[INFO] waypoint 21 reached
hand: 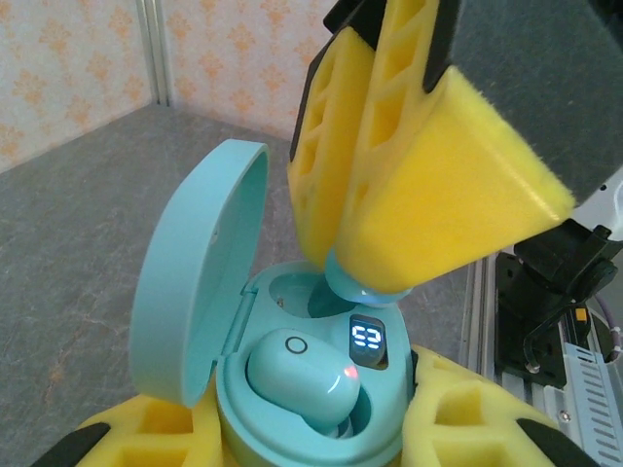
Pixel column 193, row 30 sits 76.5 cm from the camera.
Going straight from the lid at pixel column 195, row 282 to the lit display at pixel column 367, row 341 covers 4.6 cm.
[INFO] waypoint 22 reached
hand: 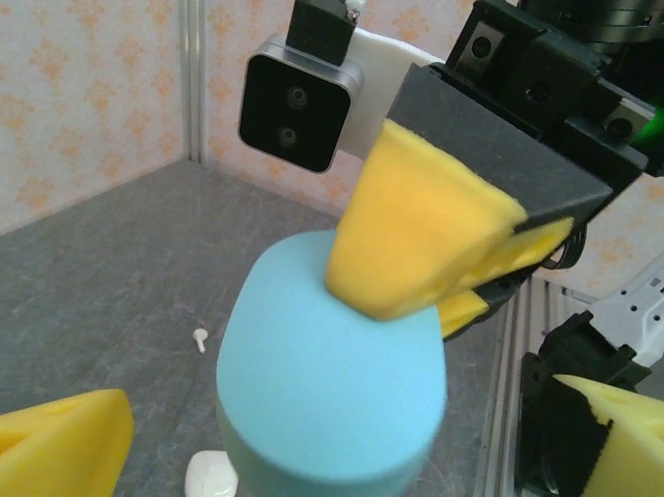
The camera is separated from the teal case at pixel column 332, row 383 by 6.4 cm.
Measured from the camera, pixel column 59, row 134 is 63.3 cm away.
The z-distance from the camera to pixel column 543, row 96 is 10.9 cm.
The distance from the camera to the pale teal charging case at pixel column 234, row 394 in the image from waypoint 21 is 6.6 cm.
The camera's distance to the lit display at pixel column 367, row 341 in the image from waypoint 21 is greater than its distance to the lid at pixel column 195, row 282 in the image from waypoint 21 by 3.3 cm.
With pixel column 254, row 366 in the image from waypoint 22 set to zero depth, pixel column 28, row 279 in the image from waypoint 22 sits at 46.6 cm.
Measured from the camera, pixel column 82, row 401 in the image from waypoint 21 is 33.8 cm away.
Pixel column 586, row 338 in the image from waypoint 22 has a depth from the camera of 40.3 cm.
